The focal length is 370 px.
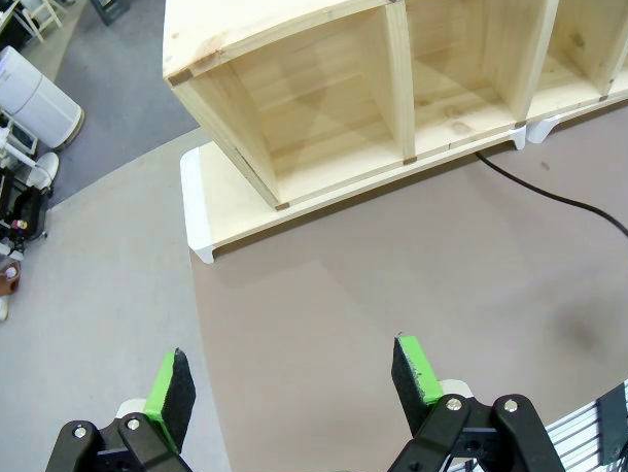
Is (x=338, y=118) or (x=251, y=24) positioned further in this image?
(x=338, y=118)

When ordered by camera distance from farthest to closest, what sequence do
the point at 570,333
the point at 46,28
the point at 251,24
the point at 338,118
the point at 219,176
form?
the point at 46,28, the point at 219,176, the point at 338,118, the point at 570,333, the point at 251,24

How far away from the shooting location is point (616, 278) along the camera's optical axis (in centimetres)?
41.9

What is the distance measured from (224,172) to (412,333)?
37.8cm

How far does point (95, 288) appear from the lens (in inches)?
61.49

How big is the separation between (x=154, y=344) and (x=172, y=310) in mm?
161

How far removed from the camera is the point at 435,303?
48.4cm

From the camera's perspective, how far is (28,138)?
2144 mm

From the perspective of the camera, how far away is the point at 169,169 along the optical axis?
1686 mm

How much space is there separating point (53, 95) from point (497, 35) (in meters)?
2.42

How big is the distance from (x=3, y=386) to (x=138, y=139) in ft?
5.63

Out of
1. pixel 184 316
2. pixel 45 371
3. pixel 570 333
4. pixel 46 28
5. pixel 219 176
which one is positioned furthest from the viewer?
pixel 46 28

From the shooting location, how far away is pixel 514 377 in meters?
0.42

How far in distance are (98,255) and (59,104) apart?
110.8 centimetres

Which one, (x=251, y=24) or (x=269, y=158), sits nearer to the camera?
(x=251, y=24)

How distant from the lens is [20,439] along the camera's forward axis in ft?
4.53

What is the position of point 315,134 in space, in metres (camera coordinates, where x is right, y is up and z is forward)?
(0.002, 0.152, 0.546)

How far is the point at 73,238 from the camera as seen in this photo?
172.4 cm

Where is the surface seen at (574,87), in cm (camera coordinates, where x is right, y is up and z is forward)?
(42.4, 24.3, 46.7)

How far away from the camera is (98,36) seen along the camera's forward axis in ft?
8.42

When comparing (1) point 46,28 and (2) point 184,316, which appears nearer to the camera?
(2) point 184,316

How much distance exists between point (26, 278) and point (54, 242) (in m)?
0.32

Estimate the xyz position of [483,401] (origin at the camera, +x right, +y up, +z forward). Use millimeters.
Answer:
(223, -215, 421)
